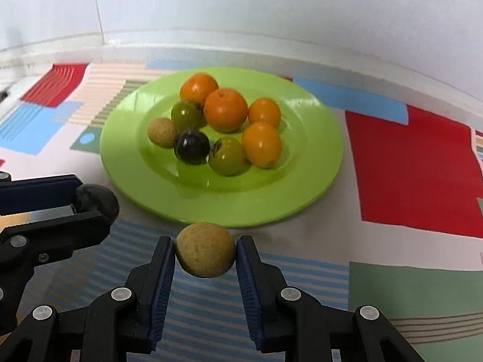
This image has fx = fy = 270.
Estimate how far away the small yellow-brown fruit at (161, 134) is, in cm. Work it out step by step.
Real size ≈ 2.5 cm
Endpoints: (157, 145), (167, 118)
Size in pixels = √((167 − 157)² + (145 − 118)²) = 29 px
Depth = focal length × real size ÷ size in pixels = 270 × 2.5 ÷ 29 = 23.3 cm
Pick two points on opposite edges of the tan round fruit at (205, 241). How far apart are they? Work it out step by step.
Real size ≈ 2.4 cm
Endpoints: (205, 222), (205, 277)
Size in pixels = 277 − 222 = 55 px
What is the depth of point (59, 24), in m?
0.338
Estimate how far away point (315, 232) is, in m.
0.177
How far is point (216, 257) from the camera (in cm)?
10.6
